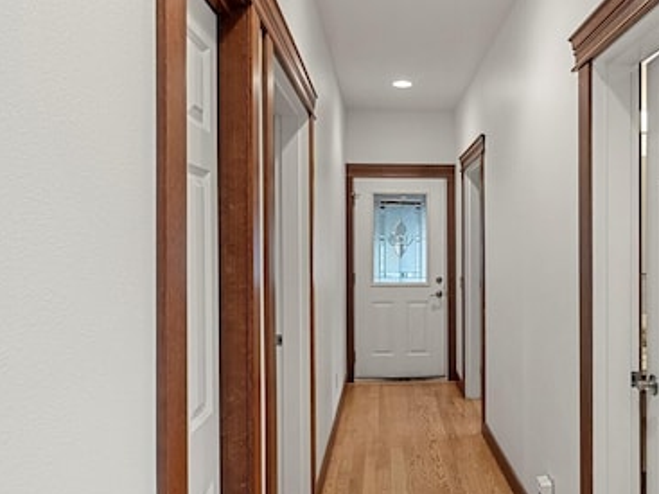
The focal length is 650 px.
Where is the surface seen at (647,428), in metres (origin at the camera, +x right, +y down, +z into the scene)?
(0.98, 0.56, 1.90)

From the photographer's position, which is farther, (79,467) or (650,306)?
(650,306)

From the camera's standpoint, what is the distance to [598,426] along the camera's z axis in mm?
1954

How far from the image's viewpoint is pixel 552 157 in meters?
2.51

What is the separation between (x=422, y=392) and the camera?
18.6ft

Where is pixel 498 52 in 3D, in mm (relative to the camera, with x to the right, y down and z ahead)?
(973, -1109, 3724)

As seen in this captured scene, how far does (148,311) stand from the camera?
3.18 feet

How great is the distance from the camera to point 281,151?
9.65 ft

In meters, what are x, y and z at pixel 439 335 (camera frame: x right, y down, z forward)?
(1.08, 0.86, 6.28)

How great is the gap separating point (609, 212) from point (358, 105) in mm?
4059

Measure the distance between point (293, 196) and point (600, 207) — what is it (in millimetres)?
1349

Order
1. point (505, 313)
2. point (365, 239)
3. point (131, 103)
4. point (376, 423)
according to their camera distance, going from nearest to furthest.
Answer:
1. point (131, 103)
2. point (505, 313)
3. point (376, 423)
4. point (365, 239)

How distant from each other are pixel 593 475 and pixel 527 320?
42.5 inches

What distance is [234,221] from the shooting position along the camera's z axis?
1684 millimetres

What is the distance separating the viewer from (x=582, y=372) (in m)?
2.05

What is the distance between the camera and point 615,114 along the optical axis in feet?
6.51

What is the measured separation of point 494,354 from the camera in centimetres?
381

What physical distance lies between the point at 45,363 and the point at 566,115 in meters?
2.07

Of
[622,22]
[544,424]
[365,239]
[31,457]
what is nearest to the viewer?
[31,457]

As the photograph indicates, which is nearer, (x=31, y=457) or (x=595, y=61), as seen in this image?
(x=31, y=457)

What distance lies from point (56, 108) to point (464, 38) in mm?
3496

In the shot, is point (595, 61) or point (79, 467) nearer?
point (79, 467)

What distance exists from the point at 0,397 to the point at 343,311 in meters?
5.14
